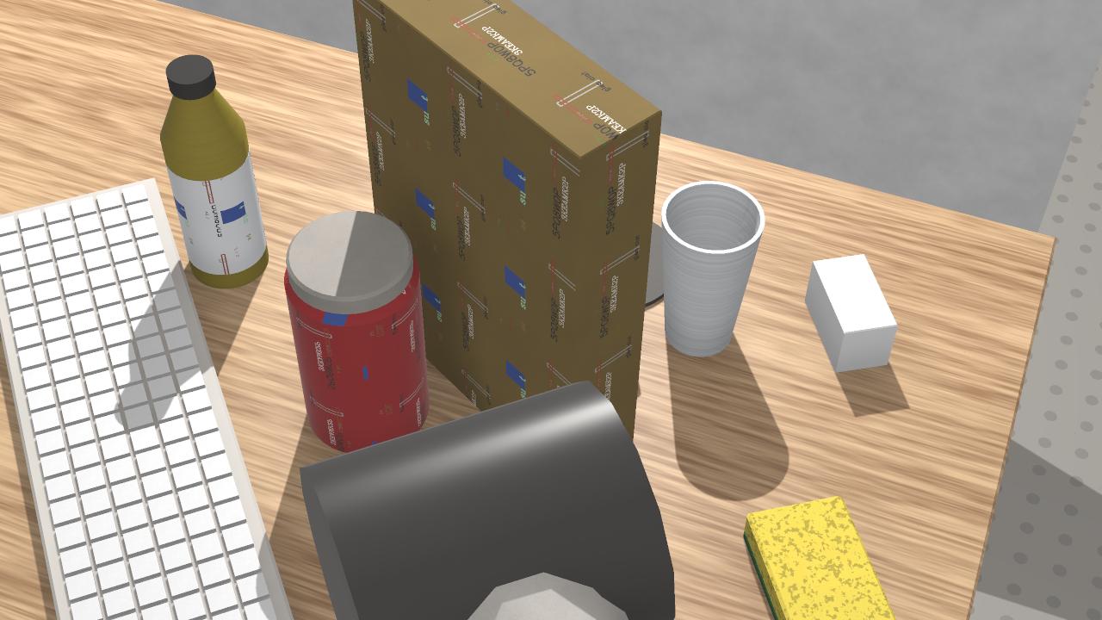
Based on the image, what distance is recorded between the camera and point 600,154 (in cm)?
76.4

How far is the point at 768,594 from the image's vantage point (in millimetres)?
917

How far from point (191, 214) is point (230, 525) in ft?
0.74

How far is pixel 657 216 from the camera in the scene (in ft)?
3.74

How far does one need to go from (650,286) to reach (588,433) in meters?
0.58

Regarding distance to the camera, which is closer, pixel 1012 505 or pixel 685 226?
pixel 685 226

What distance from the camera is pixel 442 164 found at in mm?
876

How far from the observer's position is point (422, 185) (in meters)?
0.91

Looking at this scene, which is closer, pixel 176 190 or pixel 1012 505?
pixel 176 190

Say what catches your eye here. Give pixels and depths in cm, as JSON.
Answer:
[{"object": "bottle", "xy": [212, 178], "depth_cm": 100.6}, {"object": "cup", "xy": [702, 273], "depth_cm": 97.5}]

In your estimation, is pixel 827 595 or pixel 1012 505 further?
pixel 1012 505

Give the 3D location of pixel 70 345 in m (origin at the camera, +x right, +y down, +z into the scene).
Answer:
(-0.326, 0.024, 1.026)

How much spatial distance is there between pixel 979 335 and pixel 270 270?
20.00 inches

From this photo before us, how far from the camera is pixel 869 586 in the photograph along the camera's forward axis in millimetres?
900

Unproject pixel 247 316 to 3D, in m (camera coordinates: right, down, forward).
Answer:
(-0.214, 0.005, 1.069)

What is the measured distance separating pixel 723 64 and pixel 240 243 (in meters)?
0.70

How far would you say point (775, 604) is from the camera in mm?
904

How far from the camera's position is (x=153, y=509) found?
36.97 inches
